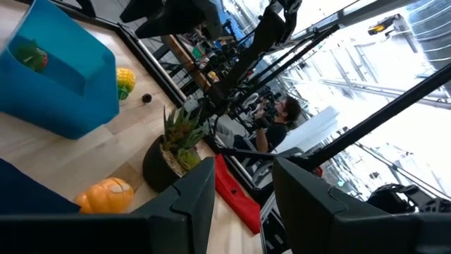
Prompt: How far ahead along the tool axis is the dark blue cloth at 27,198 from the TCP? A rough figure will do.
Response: 7 cm

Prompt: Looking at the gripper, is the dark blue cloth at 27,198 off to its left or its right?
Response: left

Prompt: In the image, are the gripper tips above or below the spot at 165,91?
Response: below

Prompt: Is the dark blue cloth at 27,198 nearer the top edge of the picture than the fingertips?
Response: no

